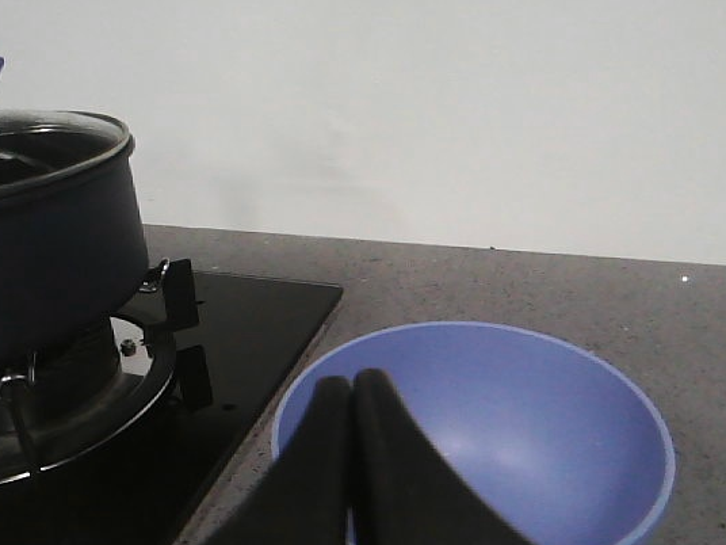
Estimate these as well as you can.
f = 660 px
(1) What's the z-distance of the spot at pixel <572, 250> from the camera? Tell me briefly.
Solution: 57.1 cm or so.
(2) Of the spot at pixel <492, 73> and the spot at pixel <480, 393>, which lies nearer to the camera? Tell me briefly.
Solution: The spot at pixel <480, 393>, by the look of it.
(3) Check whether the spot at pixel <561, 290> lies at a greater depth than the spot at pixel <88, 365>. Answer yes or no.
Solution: Yes
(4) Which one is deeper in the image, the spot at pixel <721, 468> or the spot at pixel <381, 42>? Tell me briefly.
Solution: The spot at pixel <381, 42>.
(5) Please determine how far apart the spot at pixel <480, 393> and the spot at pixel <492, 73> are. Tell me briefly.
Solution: Somewhere around 29.1 cm.
